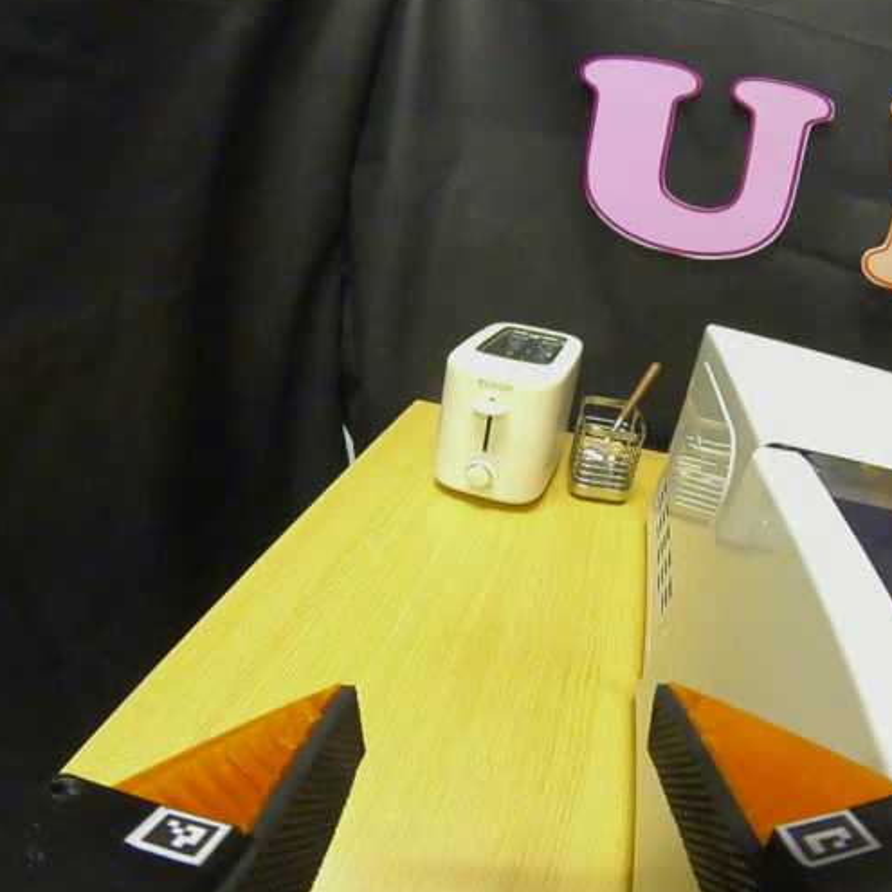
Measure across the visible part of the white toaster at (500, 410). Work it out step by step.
Physical size ≈ 12.5 cm
Endpoints: (441, 399), (567, 424)
Size in the image = √((567 - 441)² + (424 - 399)²) = 128 px
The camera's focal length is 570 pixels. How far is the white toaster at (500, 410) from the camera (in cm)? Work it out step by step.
Depth = focal length · physical size / size in the image = 570 · 12.5 / 128 = 55.7 cm
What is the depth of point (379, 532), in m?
0.51
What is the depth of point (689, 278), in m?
0.68
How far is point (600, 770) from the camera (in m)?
0.32
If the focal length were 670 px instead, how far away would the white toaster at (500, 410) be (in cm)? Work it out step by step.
Depth = focal length · physical size / size in the image = 670 · 12.5 / 128 = 65.4 cm
